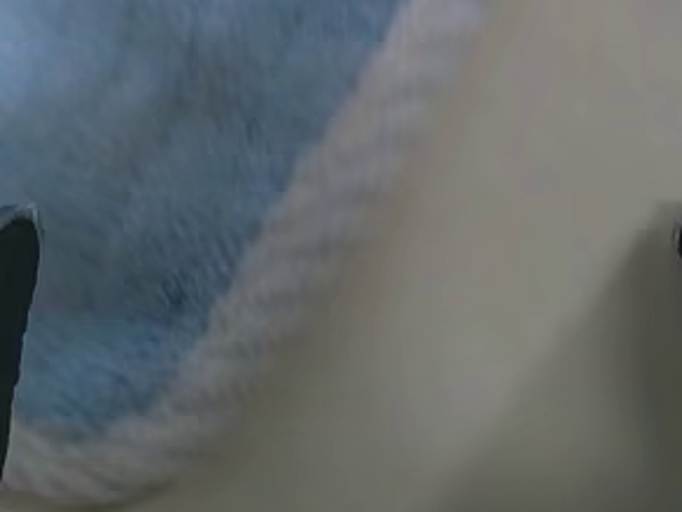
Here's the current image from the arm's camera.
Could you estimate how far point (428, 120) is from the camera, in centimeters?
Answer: 11
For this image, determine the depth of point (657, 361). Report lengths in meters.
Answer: 0.10
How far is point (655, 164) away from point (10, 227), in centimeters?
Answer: 7
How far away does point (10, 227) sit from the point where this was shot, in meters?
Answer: 0.09
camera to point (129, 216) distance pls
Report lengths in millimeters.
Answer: 109
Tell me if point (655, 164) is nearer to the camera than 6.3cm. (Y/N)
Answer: N.
